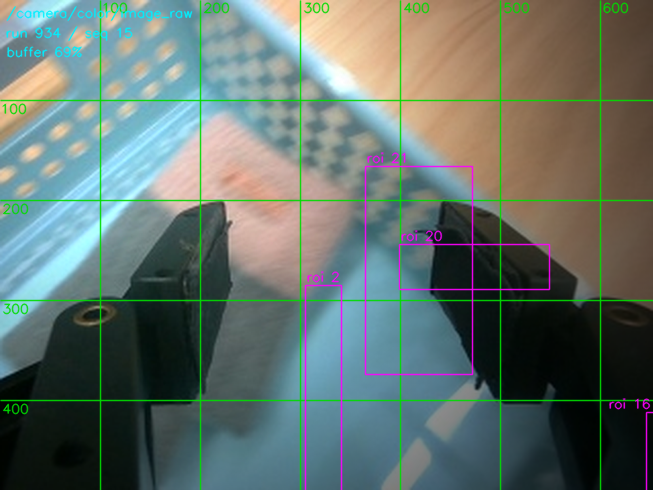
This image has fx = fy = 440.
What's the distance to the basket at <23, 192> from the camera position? 7.8 in
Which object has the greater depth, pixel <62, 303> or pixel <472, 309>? pixel <62, 303>
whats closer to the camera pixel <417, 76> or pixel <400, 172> pixel <400, 172>
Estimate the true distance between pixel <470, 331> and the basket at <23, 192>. 8.1 in
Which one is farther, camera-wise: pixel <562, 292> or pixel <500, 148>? pixel <500, 148>
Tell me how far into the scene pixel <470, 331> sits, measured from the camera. 3.7 in
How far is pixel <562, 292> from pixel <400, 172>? 3.6 in
